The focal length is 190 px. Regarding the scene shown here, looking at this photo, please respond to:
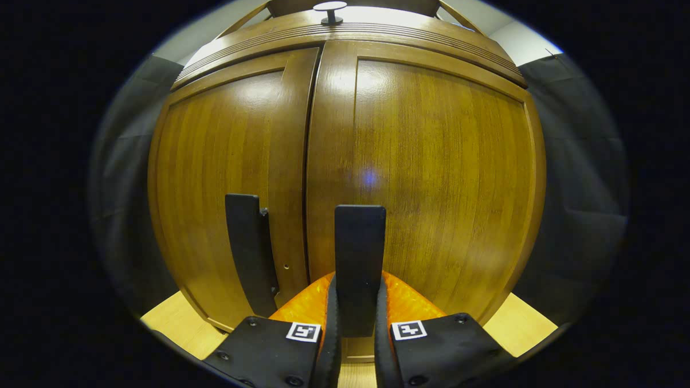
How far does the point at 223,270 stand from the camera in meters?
0.179

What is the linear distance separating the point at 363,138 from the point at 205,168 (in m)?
0.178

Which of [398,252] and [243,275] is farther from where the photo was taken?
[398,252]

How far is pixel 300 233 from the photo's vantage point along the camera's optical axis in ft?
0.463

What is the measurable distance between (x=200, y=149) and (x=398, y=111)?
22.2cm

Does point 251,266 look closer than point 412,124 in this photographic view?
Yes

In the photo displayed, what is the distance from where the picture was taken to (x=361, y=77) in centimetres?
14.4

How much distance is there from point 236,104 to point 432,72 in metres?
0.216

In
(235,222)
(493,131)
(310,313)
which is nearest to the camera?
(310,313)

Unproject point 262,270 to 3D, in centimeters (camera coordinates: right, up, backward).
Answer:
(-6.6, -6.8, -12.6)

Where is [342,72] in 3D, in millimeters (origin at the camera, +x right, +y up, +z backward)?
(-3, 118, -127)

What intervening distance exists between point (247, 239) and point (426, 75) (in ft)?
0.779

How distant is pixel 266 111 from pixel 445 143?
0.583ft

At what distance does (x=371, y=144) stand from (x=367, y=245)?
0.096m

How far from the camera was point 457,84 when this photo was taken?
13.9 centimetres

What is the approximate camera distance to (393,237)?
0.533 feet

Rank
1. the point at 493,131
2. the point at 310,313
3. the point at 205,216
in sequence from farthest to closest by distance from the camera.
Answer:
the point at 205,216, the point at 493,131, the point at 310,313

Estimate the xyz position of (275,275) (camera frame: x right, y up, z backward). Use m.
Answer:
(-0.064, -0.083, -0.145)

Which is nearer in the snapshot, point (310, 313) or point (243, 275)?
point (310, 313)

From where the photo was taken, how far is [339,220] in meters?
0.105

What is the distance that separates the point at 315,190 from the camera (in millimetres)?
138

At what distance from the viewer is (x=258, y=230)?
0.125 m

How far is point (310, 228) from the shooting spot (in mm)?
141
